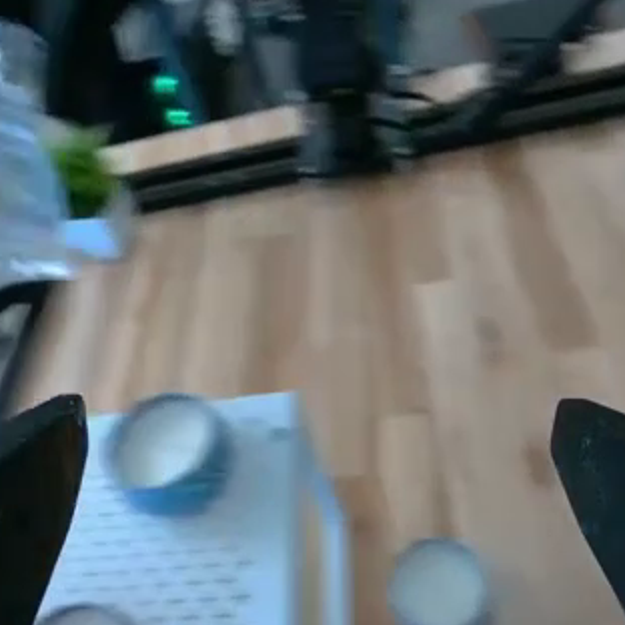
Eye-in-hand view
From the viewpoint of this photo, the round patterned candle stick holder at (x=171, y=443) is 321 millimeters away.
The true width of the round patterned candle stick holder at (x=171, y=443) is 61 millimeters.
